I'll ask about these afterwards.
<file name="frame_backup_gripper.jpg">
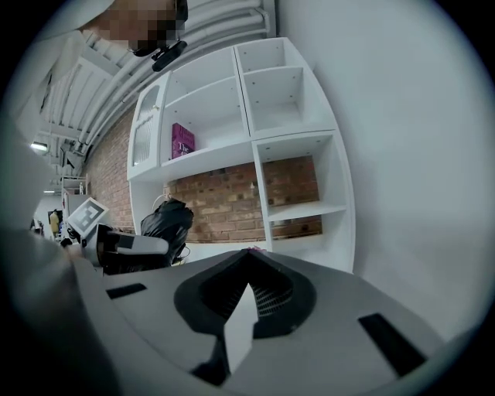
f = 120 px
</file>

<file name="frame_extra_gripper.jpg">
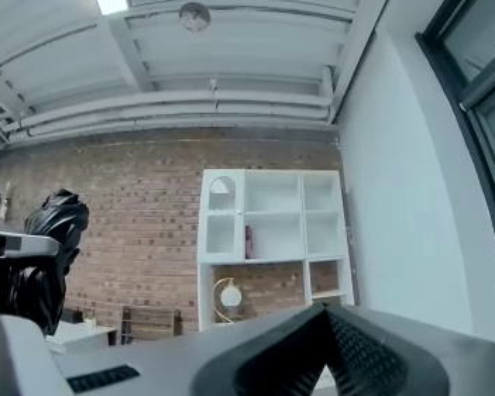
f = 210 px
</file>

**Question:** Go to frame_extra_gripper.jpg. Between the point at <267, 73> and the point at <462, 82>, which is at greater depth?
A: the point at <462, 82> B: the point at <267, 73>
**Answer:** B: the point at <267, 73>

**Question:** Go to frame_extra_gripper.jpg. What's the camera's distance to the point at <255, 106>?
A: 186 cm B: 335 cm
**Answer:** A: 186 cm

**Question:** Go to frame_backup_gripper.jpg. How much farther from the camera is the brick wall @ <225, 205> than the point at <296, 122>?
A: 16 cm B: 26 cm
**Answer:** A: 16 cm

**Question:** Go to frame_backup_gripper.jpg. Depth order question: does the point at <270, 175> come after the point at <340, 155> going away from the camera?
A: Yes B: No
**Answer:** A: Yes

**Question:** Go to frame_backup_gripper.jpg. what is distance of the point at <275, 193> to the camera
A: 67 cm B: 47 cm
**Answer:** A: 67 cm

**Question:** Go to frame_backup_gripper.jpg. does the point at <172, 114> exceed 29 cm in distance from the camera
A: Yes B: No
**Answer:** A: Yes

